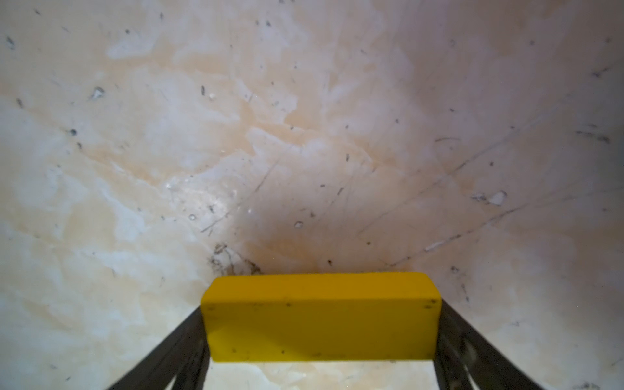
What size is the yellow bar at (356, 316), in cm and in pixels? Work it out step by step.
Actual size ≈ 8.9 cm
Edge pixels: (204, 319), (439, 315)
Size in pixels = √((439 − 204)² + (319 − 315)²) = 235 px
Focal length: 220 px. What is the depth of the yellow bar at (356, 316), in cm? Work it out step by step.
Distance from the camera = focal length × actual size ÷ size in pixels = 220 × 8.9 ÷ 235 = 8.3 cm
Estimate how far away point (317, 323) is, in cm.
8.3
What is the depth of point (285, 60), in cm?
8.2
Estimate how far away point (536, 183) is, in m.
0.096
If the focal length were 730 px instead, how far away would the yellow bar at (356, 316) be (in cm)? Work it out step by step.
Distance from the camera = focal length × actual size ÷ size in pixels = 730 × 8.9 ÷ 235 = 27.6 cm
